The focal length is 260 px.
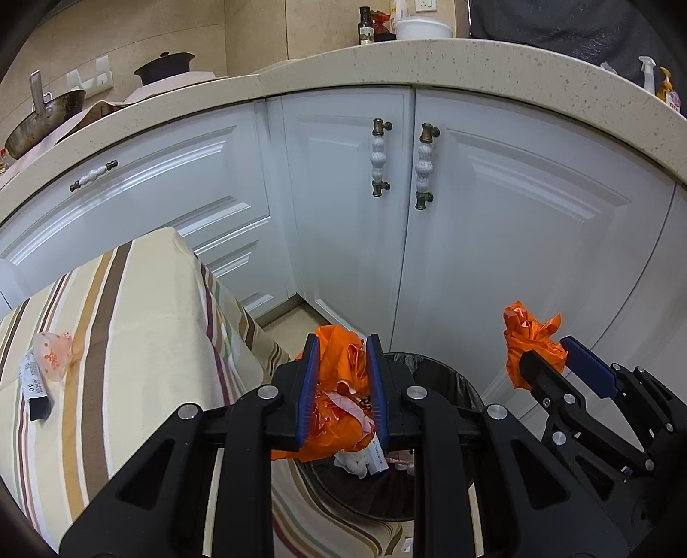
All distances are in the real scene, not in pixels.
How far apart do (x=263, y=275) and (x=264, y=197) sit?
0.240m

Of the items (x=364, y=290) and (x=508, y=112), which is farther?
(x=364, y=290)

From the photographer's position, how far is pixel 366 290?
1.886ft

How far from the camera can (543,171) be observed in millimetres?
207

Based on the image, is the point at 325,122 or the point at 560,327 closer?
the point at 560,327

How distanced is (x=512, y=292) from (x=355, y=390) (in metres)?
0.300

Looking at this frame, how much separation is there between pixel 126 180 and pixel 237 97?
0.294 metres

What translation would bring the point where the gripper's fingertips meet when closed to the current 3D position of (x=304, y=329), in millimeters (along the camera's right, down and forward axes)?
(-139, 147, 781)

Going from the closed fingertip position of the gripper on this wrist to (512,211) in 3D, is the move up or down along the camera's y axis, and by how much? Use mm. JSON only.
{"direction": "up", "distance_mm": 113}

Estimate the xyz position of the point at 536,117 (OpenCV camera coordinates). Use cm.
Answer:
(19.9, -16.6, 18.1)

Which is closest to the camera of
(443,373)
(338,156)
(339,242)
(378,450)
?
(378,450)

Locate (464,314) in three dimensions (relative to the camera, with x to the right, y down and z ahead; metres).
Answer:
(0.194, 0.060, 0.394)

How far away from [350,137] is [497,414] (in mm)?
432

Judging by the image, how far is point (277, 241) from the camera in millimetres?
748

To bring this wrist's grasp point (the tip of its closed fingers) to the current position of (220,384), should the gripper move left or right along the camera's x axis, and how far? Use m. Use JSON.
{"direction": "left", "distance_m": 0.098}

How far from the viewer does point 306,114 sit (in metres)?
0.443

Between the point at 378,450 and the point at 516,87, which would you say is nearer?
the point at 516,87

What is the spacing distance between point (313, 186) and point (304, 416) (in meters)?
0.528

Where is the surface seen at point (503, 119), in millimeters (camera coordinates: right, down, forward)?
(174, -173, 212)

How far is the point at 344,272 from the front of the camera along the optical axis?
61.5cm

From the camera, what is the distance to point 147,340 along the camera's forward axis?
0.168 m

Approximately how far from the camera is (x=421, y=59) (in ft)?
0.705

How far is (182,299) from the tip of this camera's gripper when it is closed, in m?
0.171

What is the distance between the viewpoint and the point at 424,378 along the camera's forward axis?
408mm

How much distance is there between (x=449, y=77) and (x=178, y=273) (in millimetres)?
358

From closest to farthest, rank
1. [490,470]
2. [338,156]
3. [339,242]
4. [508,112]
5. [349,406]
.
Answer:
[490,470], [349,406], [508,112], [338,156], [339,242]

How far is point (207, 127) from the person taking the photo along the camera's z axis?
1.474ft
